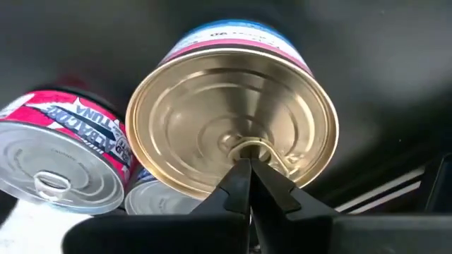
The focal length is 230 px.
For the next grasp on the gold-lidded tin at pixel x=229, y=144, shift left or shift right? Pretty sure it's left.
